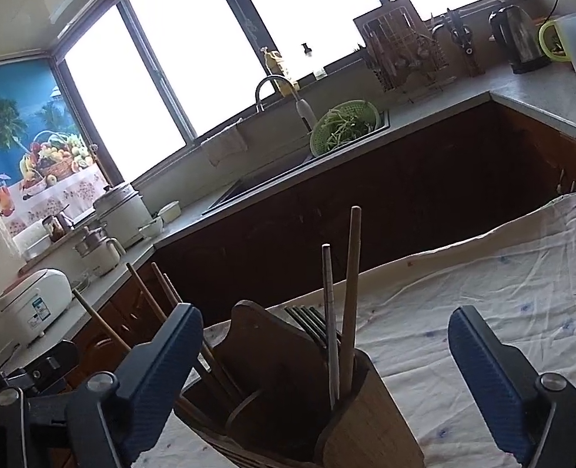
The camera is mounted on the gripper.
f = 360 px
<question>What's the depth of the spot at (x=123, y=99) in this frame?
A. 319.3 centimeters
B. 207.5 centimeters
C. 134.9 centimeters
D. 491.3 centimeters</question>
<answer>B.</answer>
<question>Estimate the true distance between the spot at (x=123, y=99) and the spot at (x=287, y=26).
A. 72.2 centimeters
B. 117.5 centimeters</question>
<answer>B.</answer>
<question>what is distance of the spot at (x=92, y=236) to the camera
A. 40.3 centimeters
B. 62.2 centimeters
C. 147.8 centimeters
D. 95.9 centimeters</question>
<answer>C.</answer>
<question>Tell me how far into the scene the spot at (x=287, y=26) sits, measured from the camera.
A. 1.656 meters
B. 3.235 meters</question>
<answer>A.</answer>
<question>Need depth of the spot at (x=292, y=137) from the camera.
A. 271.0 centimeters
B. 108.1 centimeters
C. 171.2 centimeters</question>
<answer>C.</answer>
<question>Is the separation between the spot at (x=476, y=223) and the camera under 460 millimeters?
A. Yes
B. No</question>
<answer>B.</answer>
